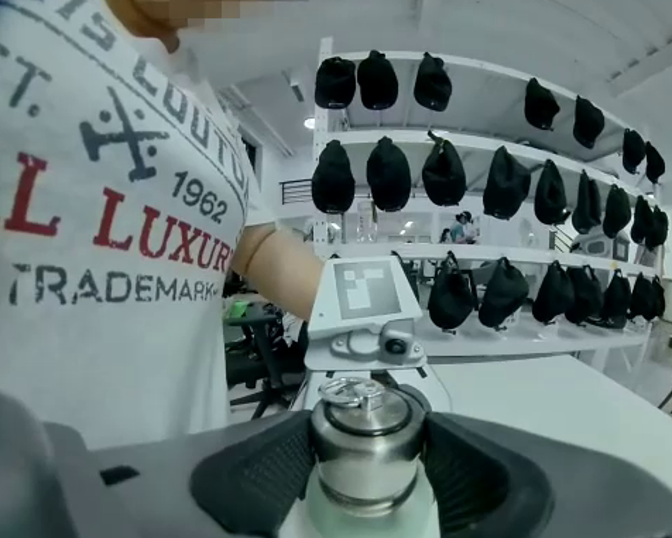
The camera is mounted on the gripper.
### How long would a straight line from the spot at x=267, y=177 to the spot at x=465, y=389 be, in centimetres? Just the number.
618.4

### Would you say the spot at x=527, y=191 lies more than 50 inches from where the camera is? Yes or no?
No.

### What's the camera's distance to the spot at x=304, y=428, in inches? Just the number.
3.0

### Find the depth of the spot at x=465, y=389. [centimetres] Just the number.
27.1

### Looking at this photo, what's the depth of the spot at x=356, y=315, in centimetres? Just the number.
15.2

